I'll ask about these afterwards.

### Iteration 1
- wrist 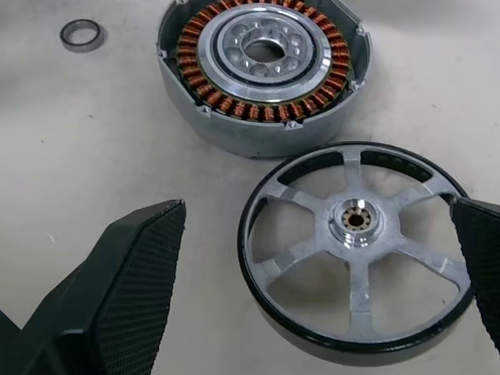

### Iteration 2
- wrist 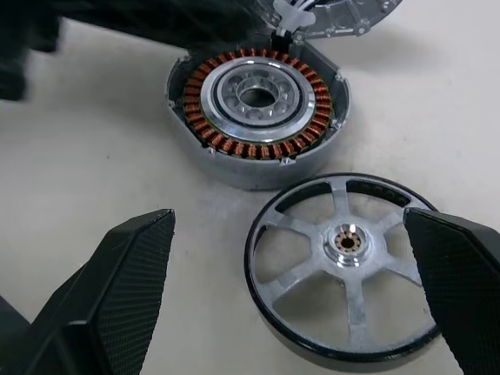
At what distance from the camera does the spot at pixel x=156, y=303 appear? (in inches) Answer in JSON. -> {"answer_in": 3.4}
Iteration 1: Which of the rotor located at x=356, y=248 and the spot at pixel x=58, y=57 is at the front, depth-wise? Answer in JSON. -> {"answer": "rotor located at x=356, y=248"}
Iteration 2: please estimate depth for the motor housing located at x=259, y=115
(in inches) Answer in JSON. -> {"answer_in": 6.6}
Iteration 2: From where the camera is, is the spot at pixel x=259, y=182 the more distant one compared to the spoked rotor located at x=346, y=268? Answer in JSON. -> {"answer": true}
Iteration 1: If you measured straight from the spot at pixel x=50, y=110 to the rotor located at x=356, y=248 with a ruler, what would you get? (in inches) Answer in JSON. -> {"answer_in": 5.6}
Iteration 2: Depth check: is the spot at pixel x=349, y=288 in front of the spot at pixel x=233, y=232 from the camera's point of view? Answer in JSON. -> {"answer": true}
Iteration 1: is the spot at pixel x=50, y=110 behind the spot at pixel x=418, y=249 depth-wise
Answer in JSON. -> {"answer": true}
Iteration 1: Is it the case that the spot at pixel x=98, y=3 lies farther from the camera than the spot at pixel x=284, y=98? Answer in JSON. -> {"answer": true}
